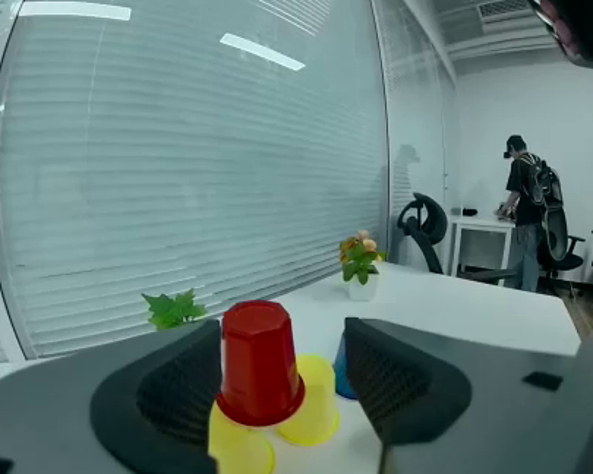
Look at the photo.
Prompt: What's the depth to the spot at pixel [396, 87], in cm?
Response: 78.8 cm.

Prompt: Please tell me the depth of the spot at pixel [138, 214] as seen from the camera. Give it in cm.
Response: 29.9 cm.

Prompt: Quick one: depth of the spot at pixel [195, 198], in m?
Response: 0.359 m.

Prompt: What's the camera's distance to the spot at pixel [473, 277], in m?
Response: 2.239 m.

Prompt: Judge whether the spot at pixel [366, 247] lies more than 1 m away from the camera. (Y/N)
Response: N.

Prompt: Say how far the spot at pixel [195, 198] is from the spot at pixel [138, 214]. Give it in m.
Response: 0.100 m.

